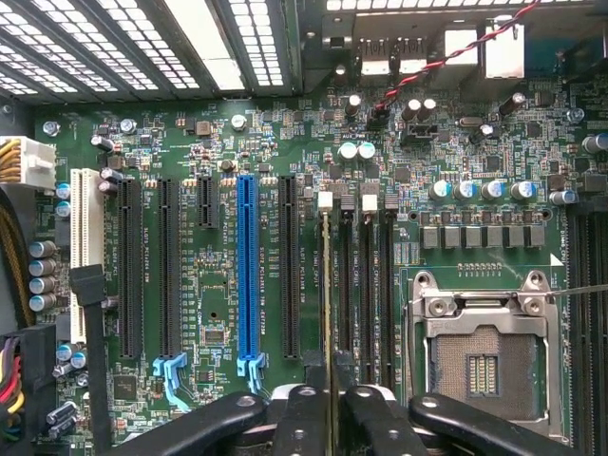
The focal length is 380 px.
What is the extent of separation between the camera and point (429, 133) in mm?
180

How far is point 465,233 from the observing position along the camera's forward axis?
0.18m

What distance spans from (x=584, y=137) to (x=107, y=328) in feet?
0.86

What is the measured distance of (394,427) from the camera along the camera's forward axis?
0.09 m

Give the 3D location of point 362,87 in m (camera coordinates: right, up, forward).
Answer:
(0.030, 0.074, 0.190)

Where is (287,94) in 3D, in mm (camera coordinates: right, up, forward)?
(-8, 71, 192)

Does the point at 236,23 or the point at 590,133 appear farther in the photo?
the point at 590,133

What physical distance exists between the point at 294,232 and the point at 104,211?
10.1cm

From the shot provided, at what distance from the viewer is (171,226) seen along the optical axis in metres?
0.19

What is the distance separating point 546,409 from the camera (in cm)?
18.1

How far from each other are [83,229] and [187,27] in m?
0.11

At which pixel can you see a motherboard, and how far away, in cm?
(218,313), 19.2 cm

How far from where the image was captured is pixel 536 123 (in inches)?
7.39

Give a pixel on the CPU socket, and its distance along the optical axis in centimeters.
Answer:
(483, 351), 18.3 centimeters

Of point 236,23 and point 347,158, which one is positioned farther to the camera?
point 347,158

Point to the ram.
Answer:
[328,313]

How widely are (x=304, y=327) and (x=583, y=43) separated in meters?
0.19

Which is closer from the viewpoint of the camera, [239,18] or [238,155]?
[239,18]

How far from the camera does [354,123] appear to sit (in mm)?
191

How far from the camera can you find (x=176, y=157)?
194 mm
